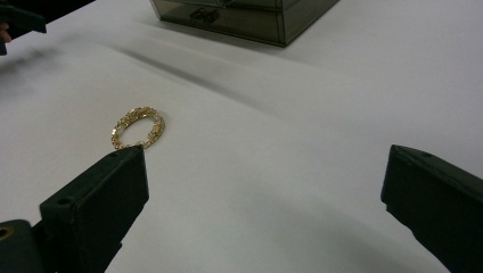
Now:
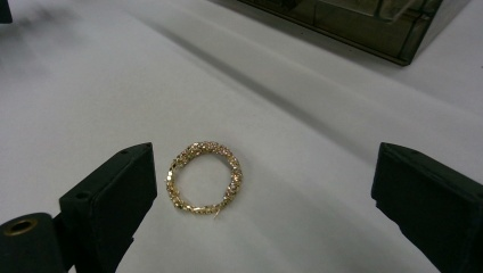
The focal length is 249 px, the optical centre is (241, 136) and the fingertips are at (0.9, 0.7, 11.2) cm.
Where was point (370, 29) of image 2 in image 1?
[260, 26]
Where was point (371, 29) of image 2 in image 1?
[260, 26]
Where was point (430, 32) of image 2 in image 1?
[289, 20]
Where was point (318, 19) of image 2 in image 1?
[230, 27]
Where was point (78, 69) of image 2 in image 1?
[58, 85]
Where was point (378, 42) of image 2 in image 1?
[266, 34]
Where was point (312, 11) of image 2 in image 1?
[225, 22]
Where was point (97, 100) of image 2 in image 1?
[70, 101]
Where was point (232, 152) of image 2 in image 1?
[159, 113]
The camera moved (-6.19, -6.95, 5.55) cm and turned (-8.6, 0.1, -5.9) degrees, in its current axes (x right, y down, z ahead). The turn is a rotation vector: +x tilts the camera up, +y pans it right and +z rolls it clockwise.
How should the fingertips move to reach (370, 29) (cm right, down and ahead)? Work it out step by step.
In image 1: (260, 26)
Lens distortion: small
With the camera's turn undone = (260, 26) rotated by (8.6, -0.1, 5.9) degrees = (275, -19)
Disparity in x = 275 - 370 = -95 px
Pixels from centre = 275 - 241 = 34 px
Depth = (focal length · move right - pixels from centre · move ahead) / disparity = (249 · (-6.19) - 34 · 5.55) / (-95) = (-1541.31 - 188.7) / (-95) = -1730.01 / (-95) = 18.2 cm
Right of the camera ≈ 9.6 cm
Down from the camera ≈ -8.0 cm
From the fingertips = (right, down, depth) - fingertips = (9.6, -8.0, 18.2) - (0.9, 0.7, 11.2) = (8.7, -8.7, 7.0) cm
Between the fingers? no
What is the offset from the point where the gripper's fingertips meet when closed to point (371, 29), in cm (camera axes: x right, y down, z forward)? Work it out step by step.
In image 1: (260, 26)
Lens distortion: small
With the camera's turn undone = (260, 26) rotated by (8.6, -0.1, 5.9) degrees = (275, -19)
Disparity in x = 275 - 371 = -96 px
Pixels from centre = 275 - 241 = 34 px
Depth = (focal length · move right - pixels from centre · move ahead) / disparity = (249 · (-6.19) - 34 · 5.55) / (-96) = (-1541.31 - 188.7) / (-96) = -1730.01 / (-96) = 18.0 cm
Right of the camera ≈ 9.6 cm
Down from the camera ≈ -7.9 cm
From the fingertips = (right, down, depth) - fingertips = (9.6, -7.9, 18.0) - (0.9, 0.7, 11.2) = (8.7, -8.6, 6.8) cm
Between the fingers? no
